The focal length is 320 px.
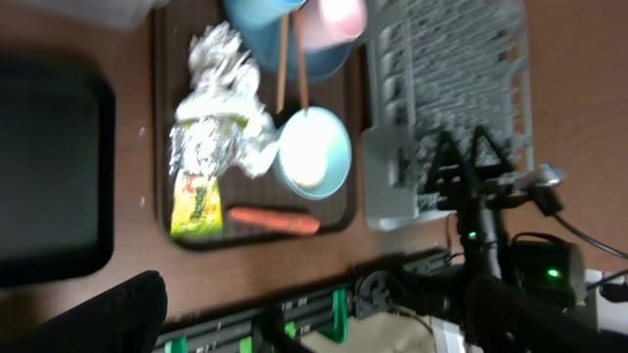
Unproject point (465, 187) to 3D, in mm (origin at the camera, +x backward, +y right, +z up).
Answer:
(-381, 179, -12)

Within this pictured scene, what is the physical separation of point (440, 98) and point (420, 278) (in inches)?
14.32

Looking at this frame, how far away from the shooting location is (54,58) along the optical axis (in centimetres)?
29.6

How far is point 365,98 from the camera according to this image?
0.548 metres

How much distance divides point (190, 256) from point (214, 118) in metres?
0.158

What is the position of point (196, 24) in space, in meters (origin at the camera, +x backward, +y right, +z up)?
(-0.376, -0.142, 0.182)

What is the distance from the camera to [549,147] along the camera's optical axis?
0.832 meters

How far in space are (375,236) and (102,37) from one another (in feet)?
1.549

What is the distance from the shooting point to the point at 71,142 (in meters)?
0.301

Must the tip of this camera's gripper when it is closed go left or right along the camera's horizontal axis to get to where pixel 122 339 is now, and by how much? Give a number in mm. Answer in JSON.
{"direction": "left", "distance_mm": 49}

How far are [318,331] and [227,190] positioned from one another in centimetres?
24.5

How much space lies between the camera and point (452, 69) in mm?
661

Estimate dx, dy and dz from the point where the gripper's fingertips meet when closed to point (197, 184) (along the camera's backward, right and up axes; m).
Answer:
(-0.269, -0.135, 0.025)

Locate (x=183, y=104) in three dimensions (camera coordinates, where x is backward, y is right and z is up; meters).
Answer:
(-0.340, -0.142, 0.078)

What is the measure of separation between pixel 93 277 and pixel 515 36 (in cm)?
97.4

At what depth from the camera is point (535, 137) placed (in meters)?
0.856

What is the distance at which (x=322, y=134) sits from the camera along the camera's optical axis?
462mm

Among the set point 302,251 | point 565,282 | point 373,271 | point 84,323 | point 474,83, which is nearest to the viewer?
point 84,323

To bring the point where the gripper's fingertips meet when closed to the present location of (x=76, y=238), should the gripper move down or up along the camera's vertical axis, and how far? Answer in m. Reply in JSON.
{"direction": "down", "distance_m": 0.025}

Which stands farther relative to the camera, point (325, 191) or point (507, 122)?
point (507, 122)

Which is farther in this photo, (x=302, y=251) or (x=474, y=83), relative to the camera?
(x=474, y=83)

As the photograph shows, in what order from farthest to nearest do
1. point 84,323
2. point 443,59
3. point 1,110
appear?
point 443,59
point 1,110
point 84,323

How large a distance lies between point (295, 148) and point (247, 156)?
87mm

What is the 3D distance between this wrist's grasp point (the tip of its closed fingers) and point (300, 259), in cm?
38.0

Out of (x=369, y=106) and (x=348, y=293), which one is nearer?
(x=348, y=293)

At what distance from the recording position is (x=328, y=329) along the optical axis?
471mm

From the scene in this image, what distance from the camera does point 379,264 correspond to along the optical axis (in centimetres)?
56.8
